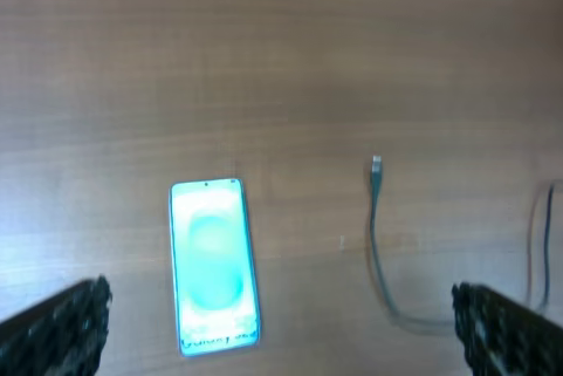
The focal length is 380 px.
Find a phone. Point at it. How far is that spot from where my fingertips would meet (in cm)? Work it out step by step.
Where the fingertips would meet: pixel (284, 300), depth ≈ 9.5 cm
Phone: pixel (211, 245), depth ≈ 35.1 cm
Ahead = object depth - fingertip depth = 35.1 - 9.5 = 25.6 cm
Right of the fingertips ≈ -7.1 cm
Down from the fingertips ≈ 4.0 cm
Distance = √(ahead² + right² + down²) = √(25.6² + (-7.1)² + 4.0²) = 26.9 cm
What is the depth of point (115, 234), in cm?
34.5
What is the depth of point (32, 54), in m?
0.389
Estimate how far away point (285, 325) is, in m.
0.348
